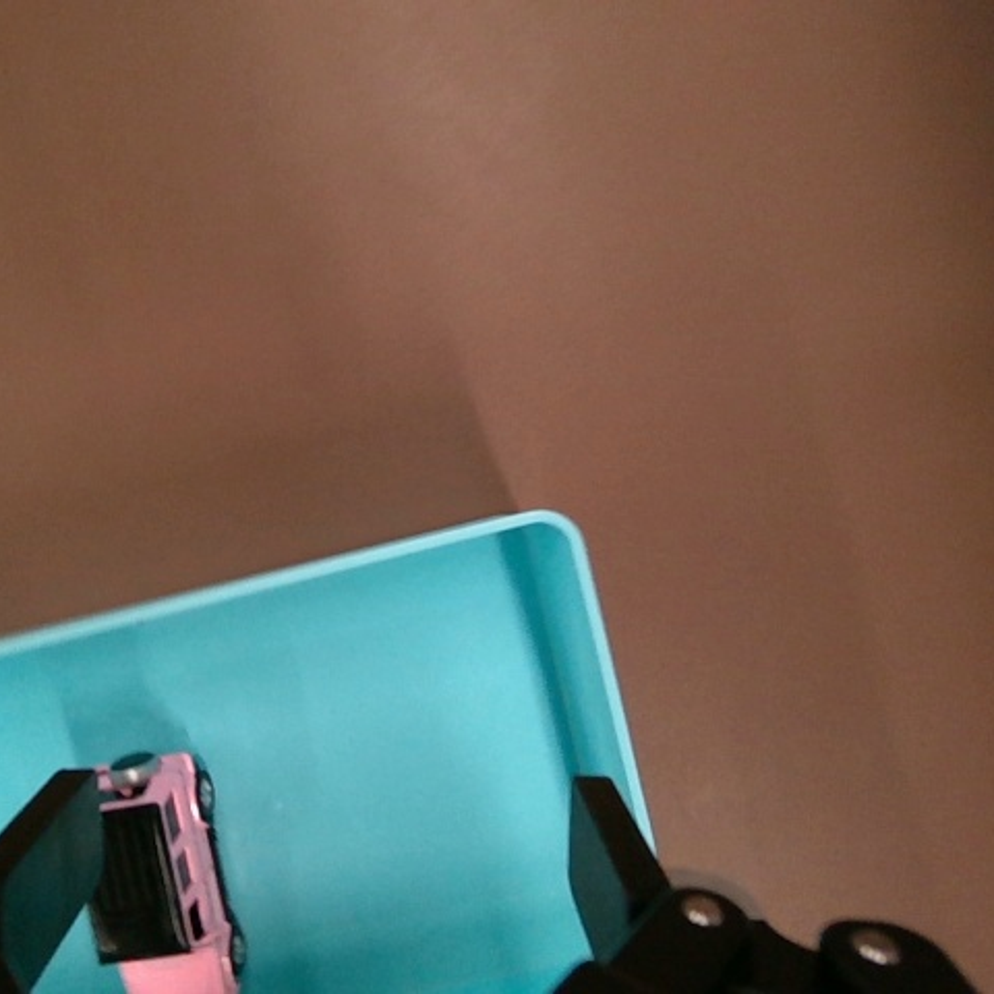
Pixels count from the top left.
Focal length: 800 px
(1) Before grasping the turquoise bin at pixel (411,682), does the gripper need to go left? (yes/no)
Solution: no
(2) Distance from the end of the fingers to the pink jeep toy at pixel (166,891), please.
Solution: 200 mm
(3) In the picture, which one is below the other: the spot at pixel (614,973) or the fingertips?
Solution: the spot at pixel (614,973)
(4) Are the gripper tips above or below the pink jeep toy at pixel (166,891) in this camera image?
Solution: above
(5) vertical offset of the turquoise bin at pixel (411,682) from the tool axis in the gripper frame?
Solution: down: 48 mm
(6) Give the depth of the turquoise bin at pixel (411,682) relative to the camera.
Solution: 369 mm
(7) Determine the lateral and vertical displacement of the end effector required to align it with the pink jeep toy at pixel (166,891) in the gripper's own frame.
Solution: left: 79 mm and down: 114 mm
